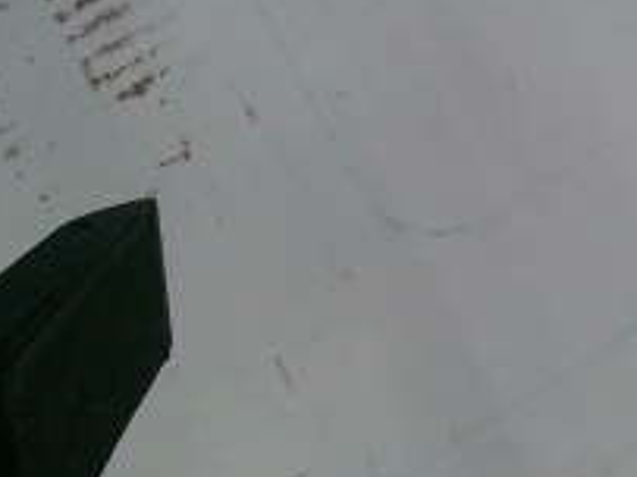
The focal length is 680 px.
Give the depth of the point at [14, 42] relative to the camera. Looks like 11.5 in.
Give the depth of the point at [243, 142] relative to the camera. Looks like 11.3 in.
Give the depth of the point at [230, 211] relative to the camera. Looks like 11.2 in.
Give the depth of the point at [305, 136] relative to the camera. Looks like 11.3 in.
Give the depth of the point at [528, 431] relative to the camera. Looks like 10.8 in.
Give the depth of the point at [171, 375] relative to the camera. Looks like 10.9 in.
